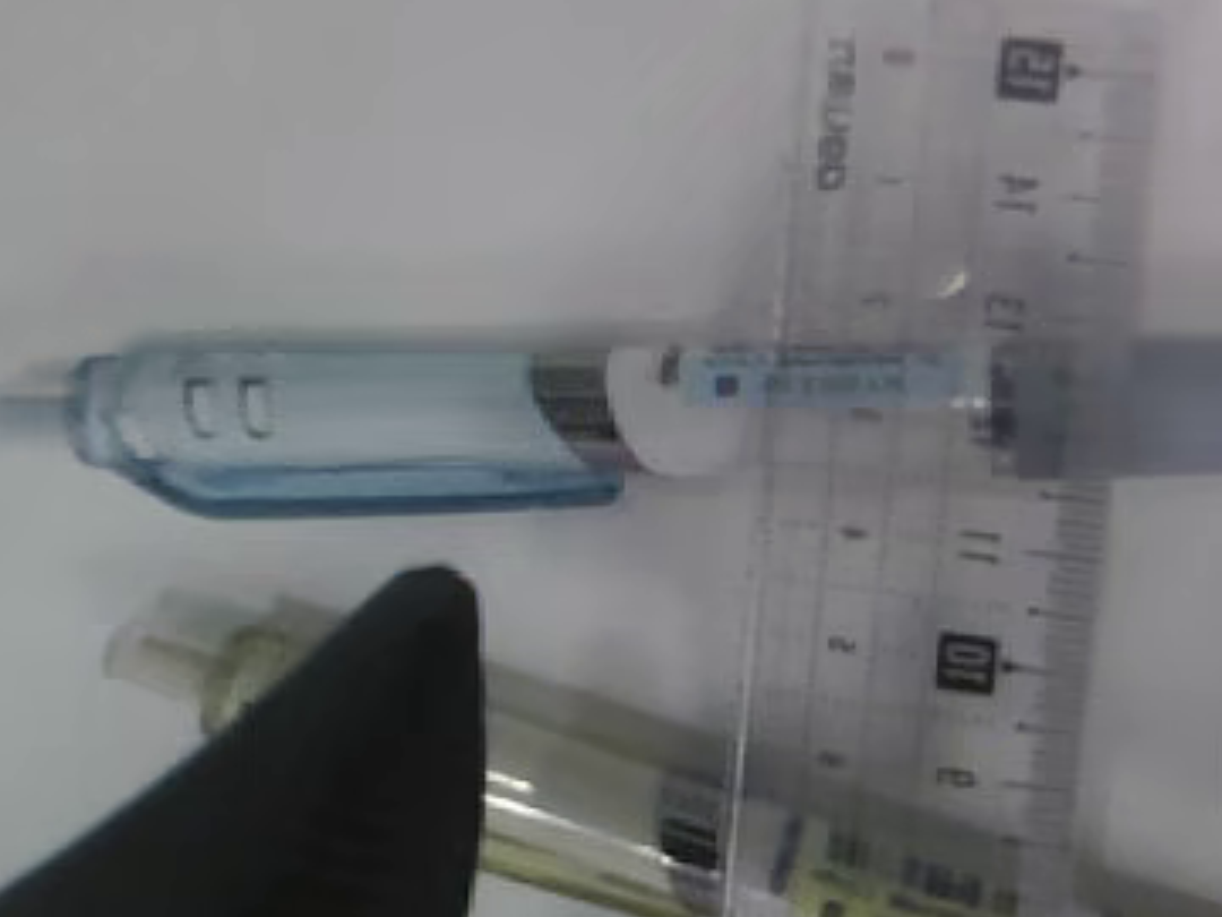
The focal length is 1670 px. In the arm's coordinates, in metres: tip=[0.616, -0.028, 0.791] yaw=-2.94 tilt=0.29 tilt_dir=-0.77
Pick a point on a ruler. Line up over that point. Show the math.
Ruler: at (975, 120)
Where the gripper would land: (914, 549)
Offset right in the picture ≈ 0.004 m
Offset up in the picture ≈ 0.039 m
Picture right, in the arm's axes = (cos(yaw), sin(yaw)) = (cos(-2.94), sin(-2.94)) = (-0.980, -0.200)
Picture up, in the arm's axes = (-sin(yaw), cos(yaw)) = (0.200, -0.980)
Move = offset right × picture right + offset up × picture up = 0.004 × (-0.980, -0.200) + 0.039 × (0.200, -0.980) = (0.004, -0.039) m
Target = tip + move = (0.616, -0.028) + (0.004, -0.039) = (0.620, -0.067) m
Distance to move = √(0.004² + (-0.039)²) = 0.039 m
Lined up before moving (within 0.02 m)? 0.039 ≥ 0.02, so no
